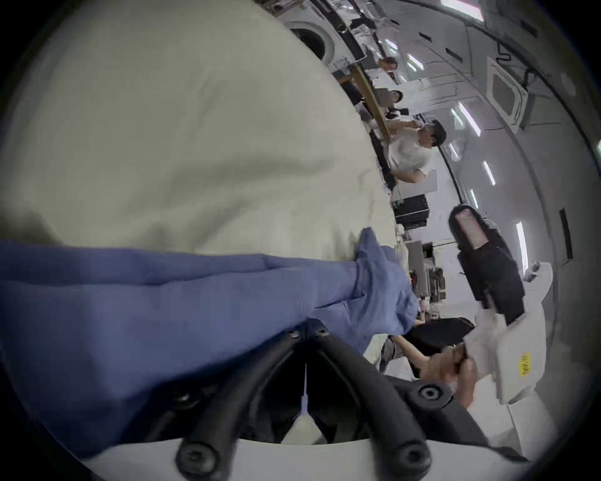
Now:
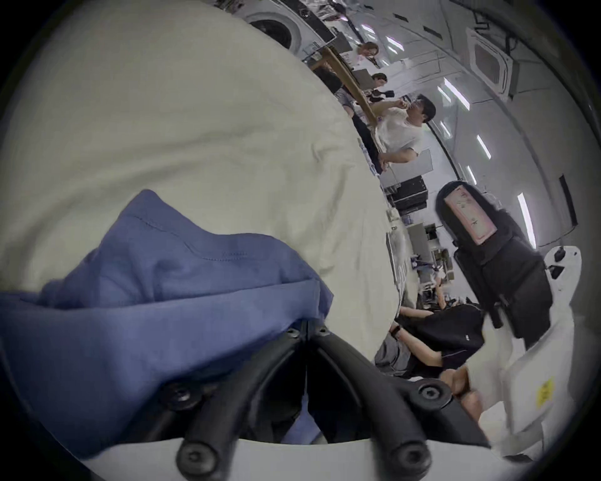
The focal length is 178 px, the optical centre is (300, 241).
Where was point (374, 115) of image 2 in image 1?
[389, 133]
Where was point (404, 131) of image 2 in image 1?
[415, 152]
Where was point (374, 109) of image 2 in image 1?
[389, 127]
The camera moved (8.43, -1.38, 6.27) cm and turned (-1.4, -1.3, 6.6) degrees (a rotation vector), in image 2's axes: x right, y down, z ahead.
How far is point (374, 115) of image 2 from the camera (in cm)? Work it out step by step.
Same point in image 1: (389, 133)
Lens distortion: too large to triangulate
Depth ≈ 129.7 cm
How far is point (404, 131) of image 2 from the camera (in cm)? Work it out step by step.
Same point in image 1: (415, 152)
Lens distortion: too large to triangulate
Depth ≈ 115.1 cm
